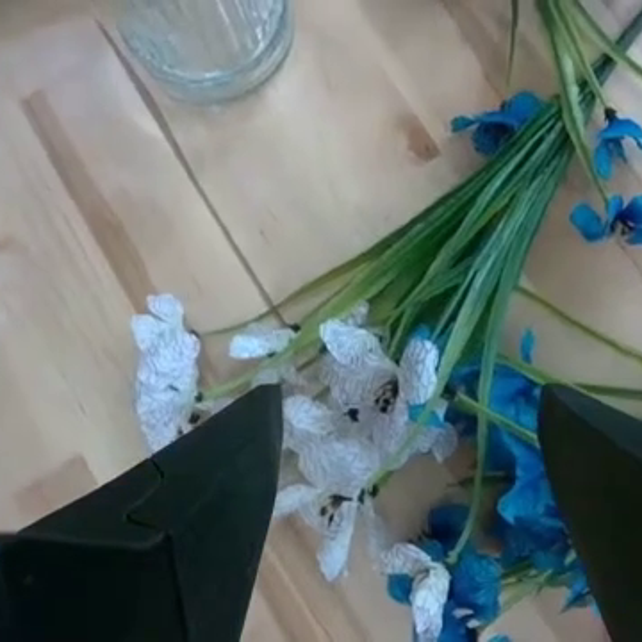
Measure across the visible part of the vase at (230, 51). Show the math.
Actual size ≈ 5.9 cm
Opposite edges: (129, 51), (288, 51)
Size in pixels = 288 - 129 = 159 px
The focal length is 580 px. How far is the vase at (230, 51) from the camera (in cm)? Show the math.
Distance = focal length * actual size / size in pixels = 580 * 5.9 / 159 = 21.5 cm
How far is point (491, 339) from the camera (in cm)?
18.6
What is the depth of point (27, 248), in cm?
22.5
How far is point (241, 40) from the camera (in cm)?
21.0
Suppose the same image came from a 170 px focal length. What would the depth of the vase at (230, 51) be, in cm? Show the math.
Distance = focal length * actual size / size in pixels = 170 * 5.9 / 159 = 6.3 cm
